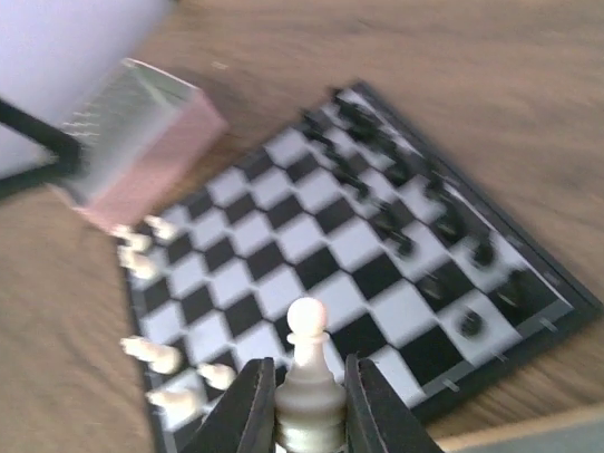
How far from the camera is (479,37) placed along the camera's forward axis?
401 mm

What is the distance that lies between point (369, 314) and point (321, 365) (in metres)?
0.203

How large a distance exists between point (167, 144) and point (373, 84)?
0.212 metres

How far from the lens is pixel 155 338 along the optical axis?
0.336 m

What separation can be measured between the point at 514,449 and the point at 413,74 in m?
0.317

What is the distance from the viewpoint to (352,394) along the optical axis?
0.074 m

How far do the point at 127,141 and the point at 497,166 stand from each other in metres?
0.427

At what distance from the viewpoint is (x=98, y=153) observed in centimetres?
55.1

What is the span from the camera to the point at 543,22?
0.380 m

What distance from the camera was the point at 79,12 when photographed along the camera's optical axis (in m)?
0.667

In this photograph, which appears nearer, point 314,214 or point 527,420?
point 527,420

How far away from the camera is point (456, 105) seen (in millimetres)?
368

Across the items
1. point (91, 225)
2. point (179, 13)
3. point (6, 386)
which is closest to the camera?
point (6, 386)

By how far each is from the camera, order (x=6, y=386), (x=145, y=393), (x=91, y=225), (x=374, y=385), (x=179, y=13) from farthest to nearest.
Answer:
(x=179, y=13) → (x=91, y=225) → (x=6, y=386) → (x=145, y=393) → (x=374, y=385)

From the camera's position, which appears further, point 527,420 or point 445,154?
point 445,154

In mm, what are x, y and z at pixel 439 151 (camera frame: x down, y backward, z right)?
(-57, -329, 104)

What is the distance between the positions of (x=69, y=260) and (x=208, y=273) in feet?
0.656

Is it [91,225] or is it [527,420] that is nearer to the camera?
[527,420]

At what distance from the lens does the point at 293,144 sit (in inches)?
15.50

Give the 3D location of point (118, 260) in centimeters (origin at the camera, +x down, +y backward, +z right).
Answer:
(3.2, -41.1, -17.4)

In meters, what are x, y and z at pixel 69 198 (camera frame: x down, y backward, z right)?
(-0.030, -0.456, -0.245)

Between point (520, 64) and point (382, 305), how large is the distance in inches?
9.66

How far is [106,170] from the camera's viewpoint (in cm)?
52.3
